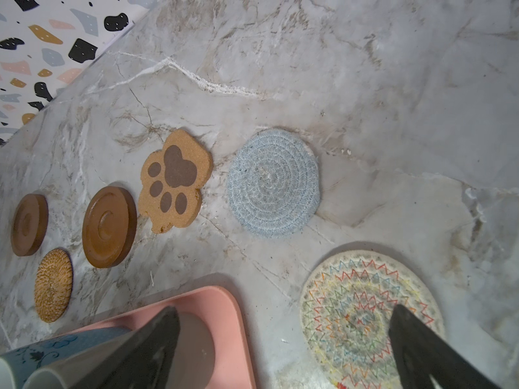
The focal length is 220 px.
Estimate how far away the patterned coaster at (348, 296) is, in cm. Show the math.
Real span ≈ 10.5 cm
Opposite edges: (323, 371), (407, 267)
Span in pixels = √((407 − 323)² + (371 − 267)²) = 134 px
Distance = focal length × real span ÷ span in pixels = 220 × 10.5 ÷ 134 = 17.2 cm
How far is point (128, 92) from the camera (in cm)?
35.1
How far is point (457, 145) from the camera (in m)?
0.168
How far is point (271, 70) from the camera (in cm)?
24.8
